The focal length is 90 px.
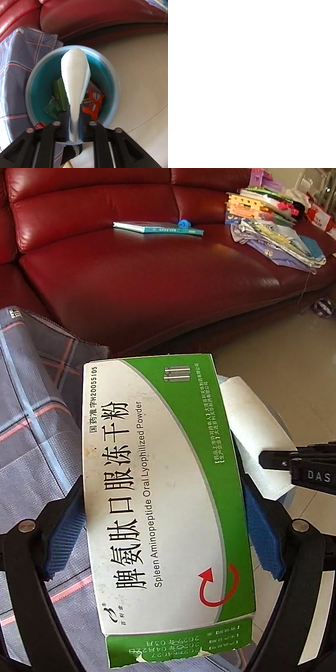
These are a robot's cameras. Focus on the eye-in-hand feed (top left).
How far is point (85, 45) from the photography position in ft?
1.481

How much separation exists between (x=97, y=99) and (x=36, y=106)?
192 mm

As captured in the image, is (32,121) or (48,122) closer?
(32,121)

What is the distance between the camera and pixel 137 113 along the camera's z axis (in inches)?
19.71

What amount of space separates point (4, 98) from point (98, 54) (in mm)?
251

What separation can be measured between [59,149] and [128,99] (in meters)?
0.525

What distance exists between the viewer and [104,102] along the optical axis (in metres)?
0.278

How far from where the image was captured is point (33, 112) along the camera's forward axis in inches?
7.22

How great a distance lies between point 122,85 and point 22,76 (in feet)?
1.949

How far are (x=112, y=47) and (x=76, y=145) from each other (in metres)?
0.803

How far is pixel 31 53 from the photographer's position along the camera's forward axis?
29.6cm

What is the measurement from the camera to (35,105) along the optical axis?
0.206 m

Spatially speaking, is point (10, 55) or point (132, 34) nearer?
point (10, 55)

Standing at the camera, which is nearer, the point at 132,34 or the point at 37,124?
the point at 37,124

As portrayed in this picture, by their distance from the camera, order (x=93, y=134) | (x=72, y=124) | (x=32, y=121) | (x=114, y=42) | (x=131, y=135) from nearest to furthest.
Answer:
1. (x=93, y=134)
2. (x=72, y=124)
3. (x=32, y=121)
4. (x=131, y=135)
5. (x=114, y=42)

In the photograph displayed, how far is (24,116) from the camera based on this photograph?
0.162 m

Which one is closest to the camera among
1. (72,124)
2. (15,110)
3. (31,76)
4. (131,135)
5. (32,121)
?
(72,124)

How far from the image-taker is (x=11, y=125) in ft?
0.399

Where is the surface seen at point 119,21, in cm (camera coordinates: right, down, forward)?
(19.9, -32.9, 33.5)

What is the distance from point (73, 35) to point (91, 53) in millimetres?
234

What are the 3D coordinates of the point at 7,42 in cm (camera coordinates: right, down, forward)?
(-31.3, -18.2, 21.6)

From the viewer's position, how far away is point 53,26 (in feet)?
0.967

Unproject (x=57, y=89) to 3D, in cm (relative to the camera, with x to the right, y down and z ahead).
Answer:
(-8.1, 1.8, 25.6)
